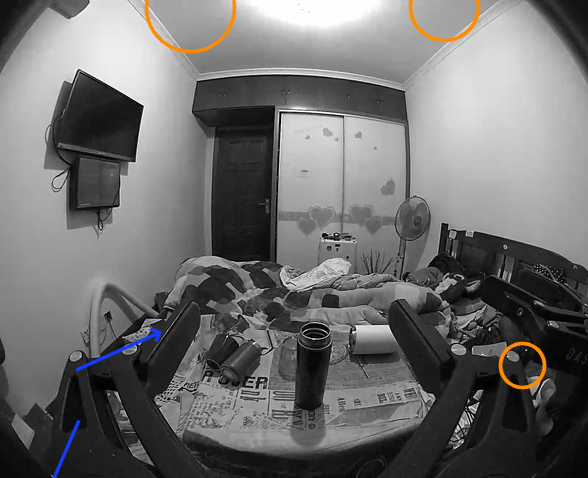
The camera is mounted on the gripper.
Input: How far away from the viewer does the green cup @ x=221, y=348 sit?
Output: 50.0 cm
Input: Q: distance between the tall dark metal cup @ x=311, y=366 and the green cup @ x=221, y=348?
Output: 26.7 cm
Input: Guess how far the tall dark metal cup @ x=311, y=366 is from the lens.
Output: 35.1 cm
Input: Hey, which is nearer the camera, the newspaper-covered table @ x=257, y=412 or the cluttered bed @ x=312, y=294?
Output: The newspaper-covered table
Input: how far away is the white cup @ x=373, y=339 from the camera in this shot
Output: 52.9 cm
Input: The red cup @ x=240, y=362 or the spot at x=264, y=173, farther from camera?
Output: The spot at x=264, y=173
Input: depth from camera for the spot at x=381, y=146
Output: 229.9 cm
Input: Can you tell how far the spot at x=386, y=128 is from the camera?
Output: 226.2 cm
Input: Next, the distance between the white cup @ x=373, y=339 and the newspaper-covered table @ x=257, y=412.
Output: 34.3 cm
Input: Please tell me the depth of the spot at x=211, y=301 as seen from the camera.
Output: 88.9 cm
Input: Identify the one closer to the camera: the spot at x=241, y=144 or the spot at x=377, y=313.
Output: The spot at x=377, y=313
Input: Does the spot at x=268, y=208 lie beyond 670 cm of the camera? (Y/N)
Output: N
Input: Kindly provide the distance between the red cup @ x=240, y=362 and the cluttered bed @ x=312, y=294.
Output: 65.6 cm
